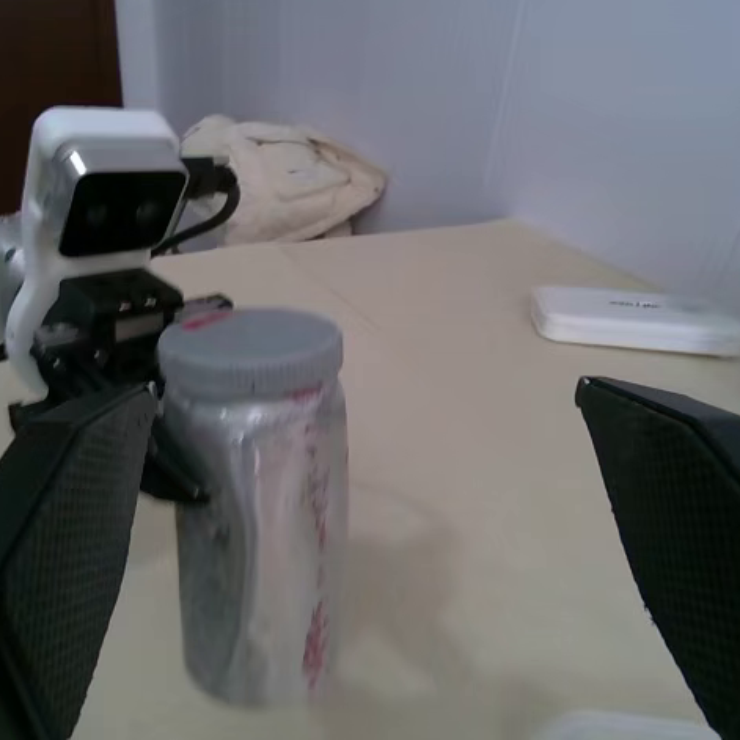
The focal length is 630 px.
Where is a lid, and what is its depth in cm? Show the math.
Position in the image: (304, 346)
Opposite edges: (159, 351), (341, 351)
Apparent size = 341 - 159 = 182 px
Physical size ≈ 5.1 cm
Depth = focal length × physical size / apparent size = 630 × 5.1 / 182 = 17.7 cm
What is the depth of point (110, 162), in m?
0.198
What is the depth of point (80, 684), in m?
0.072
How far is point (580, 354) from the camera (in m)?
0.603
